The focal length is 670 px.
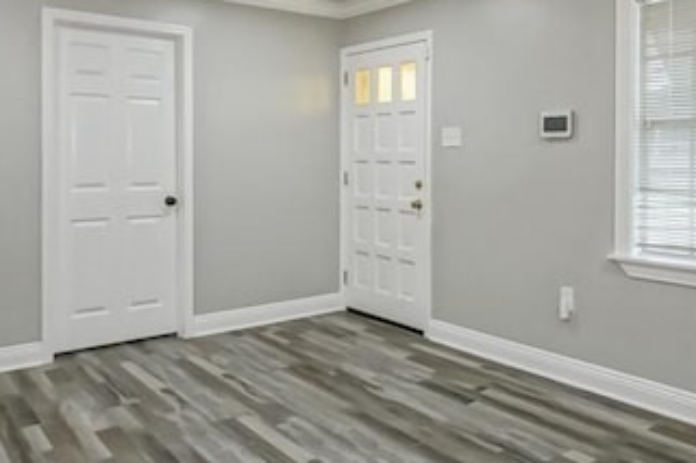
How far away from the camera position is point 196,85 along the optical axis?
488cm

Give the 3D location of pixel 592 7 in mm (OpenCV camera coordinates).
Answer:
(1373, -1257, 3579)

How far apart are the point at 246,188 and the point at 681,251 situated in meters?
3.11

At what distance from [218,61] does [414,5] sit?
1.52 m

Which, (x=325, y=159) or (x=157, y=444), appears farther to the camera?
(x=325, y=159)

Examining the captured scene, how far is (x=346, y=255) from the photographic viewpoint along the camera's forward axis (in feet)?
18.7

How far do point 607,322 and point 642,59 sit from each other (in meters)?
1.44

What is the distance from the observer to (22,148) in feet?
13.9

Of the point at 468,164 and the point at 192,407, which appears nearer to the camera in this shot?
the point at 192,407

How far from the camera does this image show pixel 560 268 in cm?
394

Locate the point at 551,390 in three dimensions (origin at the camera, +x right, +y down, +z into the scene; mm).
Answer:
(1139, 865, 3842)

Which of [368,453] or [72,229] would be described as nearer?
[368,453]

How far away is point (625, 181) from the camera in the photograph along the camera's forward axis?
3.53 metres

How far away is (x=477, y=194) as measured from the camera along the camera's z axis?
445cm

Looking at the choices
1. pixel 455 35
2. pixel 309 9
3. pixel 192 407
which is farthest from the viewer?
pixel 309 9

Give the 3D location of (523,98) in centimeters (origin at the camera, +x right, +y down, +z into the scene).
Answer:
(109, -83, 405)

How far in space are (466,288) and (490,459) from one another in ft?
5.51

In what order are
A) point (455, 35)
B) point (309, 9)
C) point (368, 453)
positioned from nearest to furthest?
point (368, 453)
point (455, 35)
point (309, 9)

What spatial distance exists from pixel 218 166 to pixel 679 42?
10.6 feet

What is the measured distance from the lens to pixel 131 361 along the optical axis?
14.6ft

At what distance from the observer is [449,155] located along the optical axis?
4.64 meters

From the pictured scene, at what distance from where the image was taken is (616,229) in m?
3.60

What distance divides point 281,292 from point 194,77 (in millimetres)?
1807
